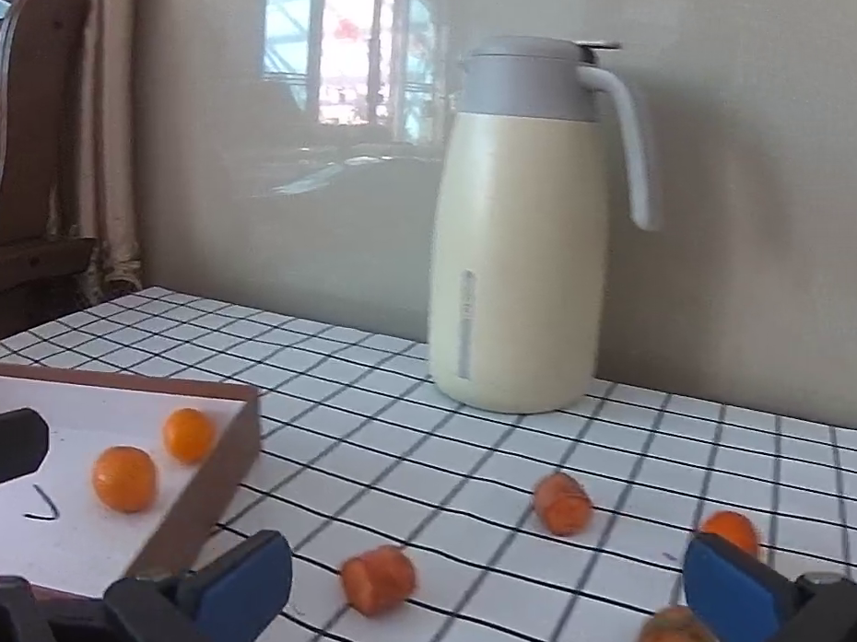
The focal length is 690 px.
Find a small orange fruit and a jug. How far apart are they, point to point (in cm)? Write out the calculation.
Small orange fruit: at (126, 482), depth ≈ 34.4 cm
Jug: at (520, 240), depth ≈ 47.2 cm
Gap in the image plane ≈ 27.1 cm
Depth gap = 47.2 - 34.4 = 12.8 cm
Distance = sqrt(gap in the image plane^2 + depth gap^2) = sqrt(27.1^2 + 12.8^2) = 30.0 cm
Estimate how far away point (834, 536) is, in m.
0.381
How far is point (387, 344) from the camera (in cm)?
64.4
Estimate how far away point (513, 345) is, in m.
0.495
